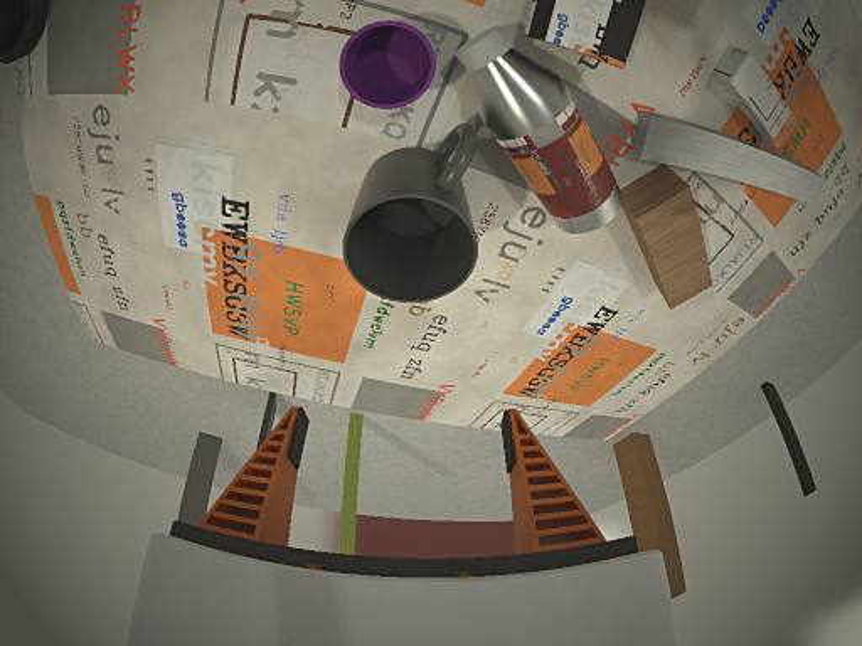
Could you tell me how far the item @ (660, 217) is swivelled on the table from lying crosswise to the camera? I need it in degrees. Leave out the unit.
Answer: 48
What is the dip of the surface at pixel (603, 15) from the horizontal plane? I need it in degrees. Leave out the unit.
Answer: 0
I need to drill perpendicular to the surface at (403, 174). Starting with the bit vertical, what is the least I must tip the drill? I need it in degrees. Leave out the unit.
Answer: 89
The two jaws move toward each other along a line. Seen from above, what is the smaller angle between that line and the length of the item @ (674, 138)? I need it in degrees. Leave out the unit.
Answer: 1
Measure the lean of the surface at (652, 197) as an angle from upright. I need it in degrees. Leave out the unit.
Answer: 1
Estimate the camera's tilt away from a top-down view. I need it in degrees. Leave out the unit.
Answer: 48
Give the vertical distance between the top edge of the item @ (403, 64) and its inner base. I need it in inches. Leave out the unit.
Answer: 1.4
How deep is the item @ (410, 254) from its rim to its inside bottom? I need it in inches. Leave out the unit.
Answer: 2.9
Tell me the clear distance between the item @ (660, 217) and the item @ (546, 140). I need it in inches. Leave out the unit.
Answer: 0.9
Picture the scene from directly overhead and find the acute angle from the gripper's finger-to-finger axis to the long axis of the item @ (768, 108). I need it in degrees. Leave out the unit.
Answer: 22
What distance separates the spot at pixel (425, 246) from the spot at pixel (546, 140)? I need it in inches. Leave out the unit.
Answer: 4.9
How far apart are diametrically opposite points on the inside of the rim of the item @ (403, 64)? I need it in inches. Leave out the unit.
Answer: 1.8
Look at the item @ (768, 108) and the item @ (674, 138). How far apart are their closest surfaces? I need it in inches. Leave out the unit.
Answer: 0.4
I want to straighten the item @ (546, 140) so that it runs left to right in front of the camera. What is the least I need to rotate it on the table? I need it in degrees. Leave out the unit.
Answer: 51
